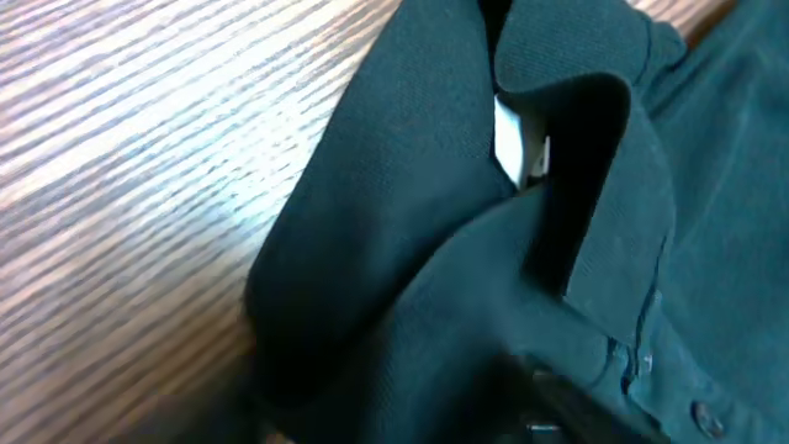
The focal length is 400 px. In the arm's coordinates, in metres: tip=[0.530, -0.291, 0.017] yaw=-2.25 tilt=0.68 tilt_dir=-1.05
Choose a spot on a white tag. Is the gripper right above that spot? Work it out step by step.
White tag: pixel (518, 141)
Spot straight below the gripper: (391, 364)
Offset right in the picture ≈ 0.041 m
Offset up in the picture ≈ 0.062 m
Picture right, in the arm's axes = (cos(yaw), sin(yaw)) = (cos(-2.25), sin(-2.25)) = (-0.628, -0.778)
Picture up, in the arm's axes = (-sin(yaw), cos(yaw)) = (0.778, -0.628)
Move = offset right · picture right + offset up · picture up = 0.041 · (-0.628, -0.778) + 0.062 · (0.778, -0.628) = (0.022, -0.071) m
Goal = tip + move = (0.530, -0.291) + (0.022, -0.071) = (0.552, -0.362) m
Length of the move = √(0.022² + (-0.071)²) = 0.074 m
Lined up (within 0.02 m)? 0.074 ≥ 0.02, so no
